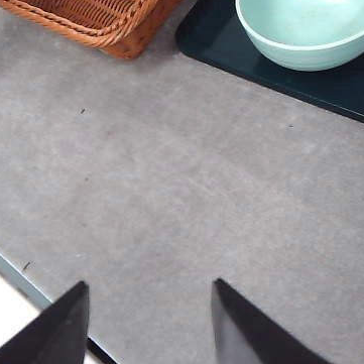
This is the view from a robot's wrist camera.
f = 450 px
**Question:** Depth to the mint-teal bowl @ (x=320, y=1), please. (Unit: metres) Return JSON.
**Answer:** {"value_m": 0.404}

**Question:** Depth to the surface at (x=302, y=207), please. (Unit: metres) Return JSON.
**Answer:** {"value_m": 0.342}

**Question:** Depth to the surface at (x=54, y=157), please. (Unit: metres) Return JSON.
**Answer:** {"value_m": 0.427}

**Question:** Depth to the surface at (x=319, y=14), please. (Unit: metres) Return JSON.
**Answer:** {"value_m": 0.404}

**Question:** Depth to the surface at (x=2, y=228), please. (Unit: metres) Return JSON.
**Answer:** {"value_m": 0.407}

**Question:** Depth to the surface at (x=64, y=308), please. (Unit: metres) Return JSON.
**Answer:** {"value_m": 0.101}

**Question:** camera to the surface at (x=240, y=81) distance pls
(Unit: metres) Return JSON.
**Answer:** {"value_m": 0.407}

